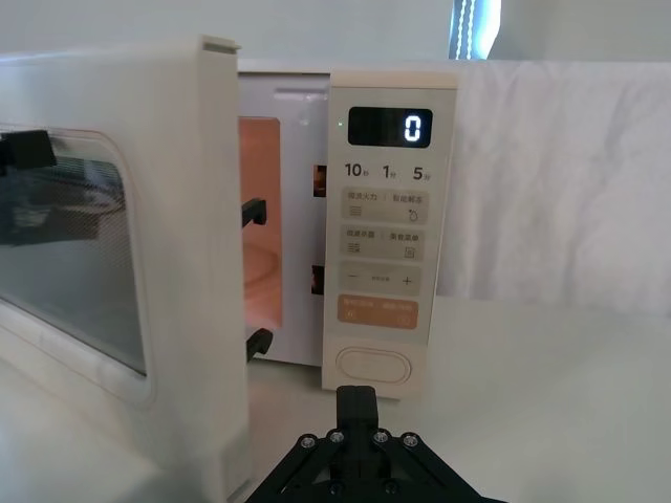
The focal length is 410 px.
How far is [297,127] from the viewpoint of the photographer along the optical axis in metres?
0.273

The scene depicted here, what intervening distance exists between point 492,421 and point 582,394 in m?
0.100

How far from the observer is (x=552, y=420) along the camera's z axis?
32.7cm

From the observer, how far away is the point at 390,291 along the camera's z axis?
0.297 m

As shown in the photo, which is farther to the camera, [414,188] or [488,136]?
[488,136]

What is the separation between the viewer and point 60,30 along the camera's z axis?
0.804 meters

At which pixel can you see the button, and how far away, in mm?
(375, 368), 319 mm

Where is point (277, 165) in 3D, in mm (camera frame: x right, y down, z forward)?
(-40, -61, 286)

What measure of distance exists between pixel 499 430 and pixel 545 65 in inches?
17.81

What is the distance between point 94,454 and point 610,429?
1.252 ft

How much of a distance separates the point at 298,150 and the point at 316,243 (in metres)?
0.067

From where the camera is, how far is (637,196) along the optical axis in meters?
0.548

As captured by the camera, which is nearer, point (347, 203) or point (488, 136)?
point (347, 203)

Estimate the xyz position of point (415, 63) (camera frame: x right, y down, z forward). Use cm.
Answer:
(10.6, -25.0, 53.9)

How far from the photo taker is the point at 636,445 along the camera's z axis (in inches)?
12.02

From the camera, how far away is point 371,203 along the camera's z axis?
0.279 m

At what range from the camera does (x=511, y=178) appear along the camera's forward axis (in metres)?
0.573

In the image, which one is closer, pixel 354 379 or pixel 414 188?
pixel 414 188

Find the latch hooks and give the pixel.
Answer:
(253,213)

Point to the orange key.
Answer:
[377,311]
